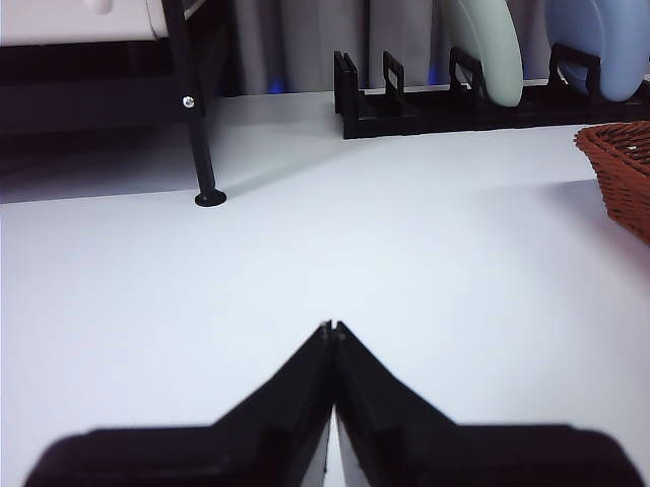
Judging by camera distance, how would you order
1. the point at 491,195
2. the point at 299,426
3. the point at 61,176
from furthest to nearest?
the point at 61,176 → the point at 491,195 → the point at 299,426

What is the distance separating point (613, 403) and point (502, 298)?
0.088m

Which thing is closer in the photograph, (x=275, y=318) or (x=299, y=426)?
(x=299, y=426)

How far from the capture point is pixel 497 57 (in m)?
0.510

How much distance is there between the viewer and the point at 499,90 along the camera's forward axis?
21.28 inches

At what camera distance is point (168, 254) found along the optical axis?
1.157 feet

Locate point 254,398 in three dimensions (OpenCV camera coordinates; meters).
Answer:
(-0.015, 0.029, 0.087)

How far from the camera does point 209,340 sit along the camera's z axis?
27.6 cm

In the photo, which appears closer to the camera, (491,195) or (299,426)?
(299,426)

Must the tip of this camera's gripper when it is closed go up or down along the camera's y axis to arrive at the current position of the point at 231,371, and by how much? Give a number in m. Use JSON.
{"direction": "down", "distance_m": 0.044}

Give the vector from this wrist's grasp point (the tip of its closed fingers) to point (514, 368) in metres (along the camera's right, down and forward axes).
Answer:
(0.100, 0.041, 0.121)

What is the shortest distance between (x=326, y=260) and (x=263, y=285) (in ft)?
0.170

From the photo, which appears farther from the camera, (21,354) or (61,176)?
(61,176)

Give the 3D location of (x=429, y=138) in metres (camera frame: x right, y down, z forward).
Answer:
(0.114, -0.126, 0.547)

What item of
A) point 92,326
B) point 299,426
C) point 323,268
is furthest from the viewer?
point 323,268

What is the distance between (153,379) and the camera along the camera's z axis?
9.92 inches

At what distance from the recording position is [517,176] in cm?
45.5

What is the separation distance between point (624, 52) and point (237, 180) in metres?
0.451

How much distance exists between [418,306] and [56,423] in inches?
8.26

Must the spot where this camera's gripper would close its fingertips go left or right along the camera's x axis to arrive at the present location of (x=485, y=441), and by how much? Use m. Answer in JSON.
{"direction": "right", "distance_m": 0.018}

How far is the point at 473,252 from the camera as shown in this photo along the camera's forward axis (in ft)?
1.139

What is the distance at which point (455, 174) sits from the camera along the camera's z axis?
0.463 metres

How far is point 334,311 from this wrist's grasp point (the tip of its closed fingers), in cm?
16.3

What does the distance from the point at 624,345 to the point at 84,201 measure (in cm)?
43.9

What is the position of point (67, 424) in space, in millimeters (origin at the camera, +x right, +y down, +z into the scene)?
(-132, 90, 230)

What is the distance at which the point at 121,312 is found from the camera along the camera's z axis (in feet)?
0.979
